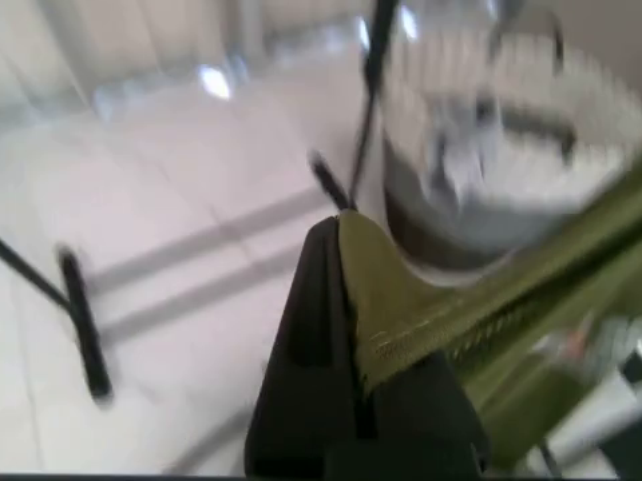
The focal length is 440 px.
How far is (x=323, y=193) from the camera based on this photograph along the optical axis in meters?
1.226

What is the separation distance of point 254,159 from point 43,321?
0.694m

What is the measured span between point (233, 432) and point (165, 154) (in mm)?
807

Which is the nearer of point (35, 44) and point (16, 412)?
point (16, 412)

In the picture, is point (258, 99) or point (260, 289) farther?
point (258, 99)

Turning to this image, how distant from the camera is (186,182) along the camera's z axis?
1.220m

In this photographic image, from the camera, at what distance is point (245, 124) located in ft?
4.421

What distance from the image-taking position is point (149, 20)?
50.53 inches

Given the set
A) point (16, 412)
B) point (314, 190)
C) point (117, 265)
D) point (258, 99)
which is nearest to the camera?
point (16, 412)

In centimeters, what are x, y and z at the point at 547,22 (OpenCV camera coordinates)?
(74.4, -71.9, 144.1)

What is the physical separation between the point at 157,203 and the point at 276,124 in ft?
1.460

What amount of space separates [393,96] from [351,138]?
0.540m

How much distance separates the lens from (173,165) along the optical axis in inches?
49.12

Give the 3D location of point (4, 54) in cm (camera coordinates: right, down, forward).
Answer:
(-88.3, -52.2, 116.1)

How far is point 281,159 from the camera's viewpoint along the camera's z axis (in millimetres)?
1286

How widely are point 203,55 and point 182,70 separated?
10.7 centimetres

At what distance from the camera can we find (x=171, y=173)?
1233mm

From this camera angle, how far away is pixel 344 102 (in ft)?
4.686

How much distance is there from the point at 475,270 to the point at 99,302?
2.991ft

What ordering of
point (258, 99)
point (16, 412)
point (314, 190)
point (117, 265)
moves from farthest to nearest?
point (258, 99)
point (314, 190)
point (117, 265)
point (16, 412)

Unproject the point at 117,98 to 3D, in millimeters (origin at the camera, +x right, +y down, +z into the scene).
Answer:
(-659, -462, 1368)

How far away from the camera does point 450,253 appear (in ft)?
3.340

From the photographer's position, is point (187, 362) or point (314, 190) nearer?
point (187, 362)
